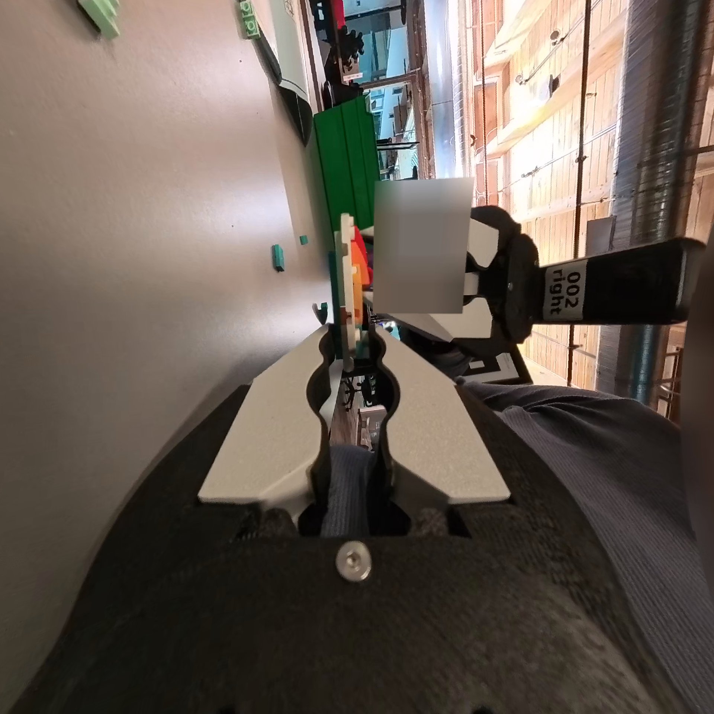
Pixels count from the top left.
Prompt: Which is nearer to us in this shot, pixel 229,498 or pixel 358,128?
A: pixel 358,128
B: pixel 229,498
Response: B

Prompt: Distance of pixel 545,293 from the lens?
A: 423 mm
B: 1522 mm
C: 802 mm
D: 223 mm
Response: D

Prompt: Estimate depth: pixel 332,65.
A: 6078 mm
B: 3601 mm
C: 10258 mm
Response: B

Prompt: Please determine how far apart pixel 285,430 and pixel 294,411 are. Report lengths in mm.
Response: 7 mm

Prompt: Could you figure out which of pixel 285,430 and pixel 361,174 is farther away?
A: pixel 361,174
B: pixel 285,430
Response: A

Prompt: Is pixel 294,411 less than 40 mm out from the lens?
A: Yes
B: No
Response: B

